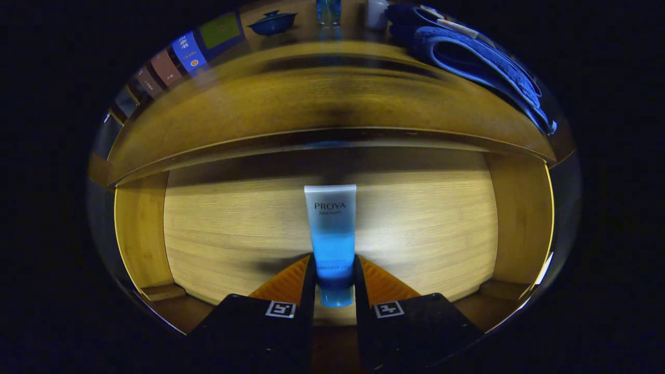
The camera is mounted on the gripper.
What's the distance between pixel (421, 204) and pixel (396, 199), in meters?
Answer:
I get 0.026 meters.
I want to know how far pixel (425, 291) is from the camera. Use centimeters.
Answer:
Close to 13.3 centimeters.
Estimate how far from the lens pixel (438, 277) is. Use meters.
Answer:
Close to 0.135 meters.
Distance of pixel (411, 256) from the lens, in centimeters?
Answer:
Around 13.7 centimeters.
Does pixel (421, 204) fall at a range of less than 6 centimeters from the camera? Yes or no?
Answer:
No.
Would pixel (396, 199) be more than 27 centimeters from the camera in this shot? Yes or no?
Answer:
No.
